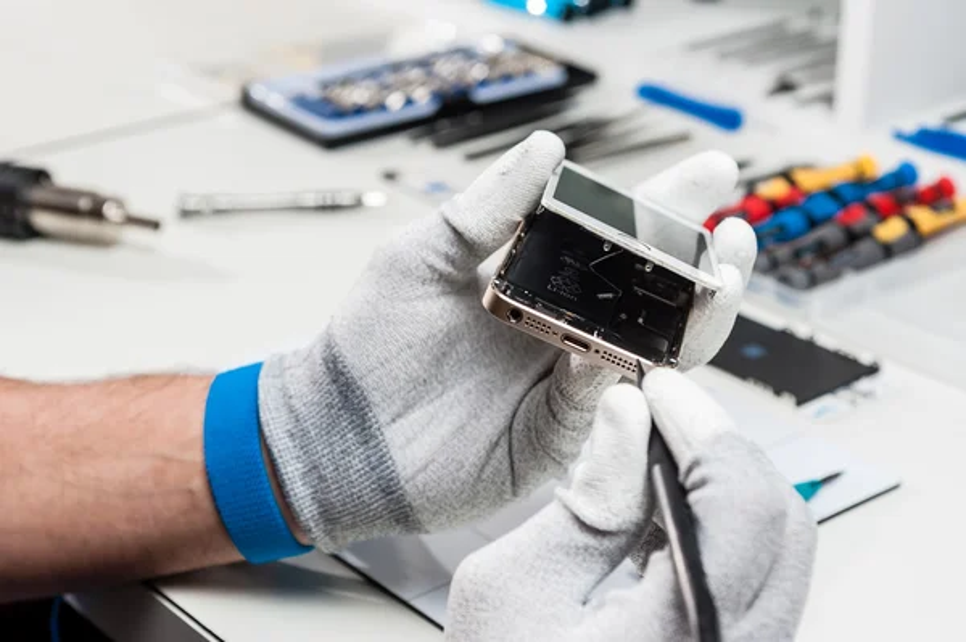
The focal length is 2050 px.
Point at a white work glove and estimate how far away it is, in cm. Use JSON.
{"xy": [458, 369], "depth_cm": 66.9}
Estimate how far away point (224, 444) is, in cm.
67.3
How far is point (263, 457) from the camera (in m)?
0.667
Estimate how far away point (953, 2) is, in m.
0.980
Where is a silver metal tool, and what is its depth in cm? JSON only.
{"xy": [277, 201], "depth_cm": 91.3}
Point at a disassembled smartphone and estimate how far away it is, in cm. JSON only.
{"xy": [602, 274], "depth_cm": 65.4}
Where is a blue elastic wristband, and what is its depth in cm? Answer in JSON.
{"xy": [243, 470], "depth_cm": 66.9}
